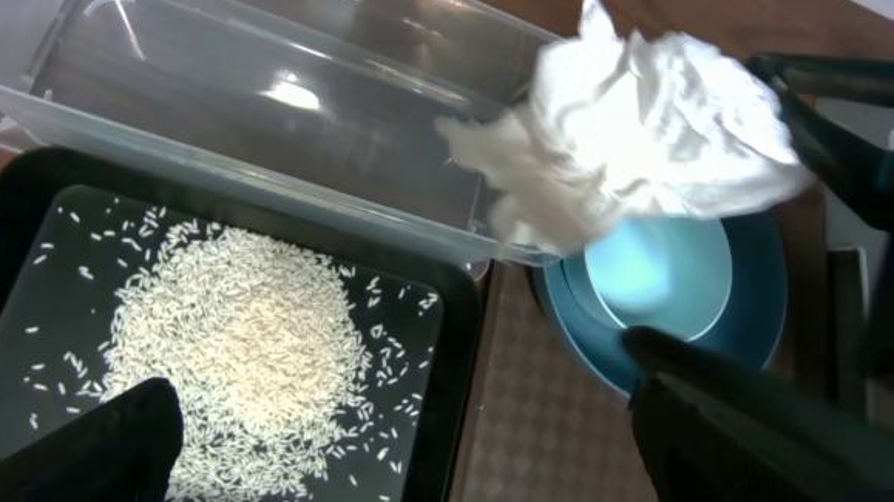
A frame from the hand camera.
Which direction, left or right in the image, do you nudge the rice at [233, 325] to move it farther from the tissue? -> Left.
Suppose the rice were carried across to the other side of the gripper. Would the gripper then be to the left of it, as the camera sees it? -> Yes.
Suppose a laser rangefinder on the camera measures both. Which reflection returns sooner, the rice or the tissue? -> The tissue.
